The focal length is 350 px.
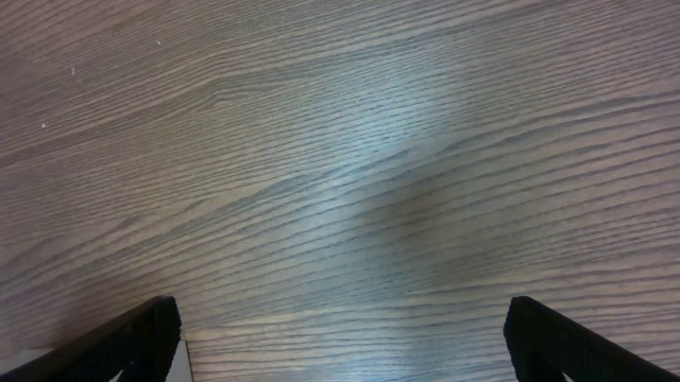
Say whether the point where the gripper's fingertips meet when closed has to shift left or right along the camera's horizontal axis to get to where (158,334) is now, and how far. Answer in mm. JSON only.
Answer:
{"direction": "left", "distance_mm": 45}

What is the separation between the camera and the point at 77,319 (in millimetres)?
353

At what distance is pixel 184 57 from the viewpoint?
0.308m

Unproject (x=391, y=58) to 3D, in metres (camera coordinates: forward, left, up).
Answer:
(0.278, -0.044, 0.106)

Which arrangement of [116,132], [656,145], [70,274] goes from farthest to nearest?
[70,274] → [116,132] → [656,145]

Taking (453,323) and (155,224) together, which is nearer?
(453,323)

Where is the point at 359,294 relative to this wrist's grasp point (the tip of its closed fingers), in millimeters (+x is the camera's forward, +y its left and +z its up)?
(206, -20, -57)

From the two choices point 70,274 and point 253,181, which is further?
point 70,274

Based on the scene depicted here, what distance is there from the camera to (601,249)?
0.265m

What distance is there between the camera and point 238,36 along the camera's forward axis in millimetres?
298

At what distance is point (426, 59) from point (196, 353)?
1.119 ft

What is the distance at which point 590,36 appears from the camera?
25.3cm

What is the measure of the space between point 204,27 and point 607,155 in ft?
1.131

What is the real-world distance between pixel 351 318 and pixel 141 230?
0.708 feet

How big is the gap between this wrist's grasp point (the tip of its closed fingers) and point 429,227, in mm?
205

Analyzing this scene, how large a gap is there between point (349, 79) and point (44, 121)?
306 millimetres

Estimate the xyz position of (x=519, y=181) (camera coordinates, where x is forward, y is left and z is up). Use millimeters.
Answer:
(270, -143, 6)

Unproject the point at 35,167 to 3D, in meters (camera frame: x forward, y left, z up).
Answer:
(0.345, 0.304, 0.023)

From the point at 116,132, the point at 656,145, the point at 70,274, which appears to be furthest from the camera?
the point at 70,274

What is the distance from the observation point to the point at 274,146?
301 millimetres

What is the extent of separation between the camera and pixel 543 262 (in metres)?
0.273

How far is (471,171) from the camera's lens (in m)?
0.276

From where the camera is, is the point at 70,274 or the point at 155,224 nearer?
the point at 155,224

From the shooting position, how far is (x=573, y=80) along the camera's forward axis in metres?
0.257

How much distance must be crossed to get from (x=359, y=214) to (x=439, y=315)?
109 millimetres

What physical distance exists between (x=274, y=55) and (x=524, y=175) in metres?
0.227

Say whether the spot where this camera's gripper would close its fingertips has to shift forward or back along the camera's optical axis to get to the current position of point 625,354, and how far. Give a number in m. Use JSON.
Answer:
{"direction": "back", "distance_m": 0.033}
